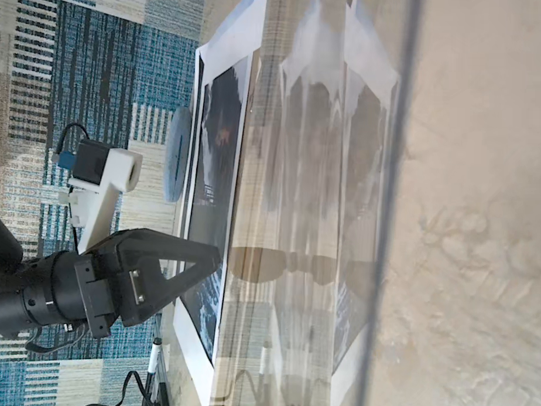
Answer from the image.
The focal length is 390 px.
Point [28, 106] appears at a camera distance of 76.2 cm.
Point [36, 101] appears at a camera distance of 76.4 cm.
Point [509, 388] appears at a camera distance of 11.6 cm.
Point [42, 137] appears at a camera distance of 78.0 cm.
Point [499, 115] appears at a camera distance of 13.0 cm.
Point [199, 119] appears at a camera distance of 61.3 cm.
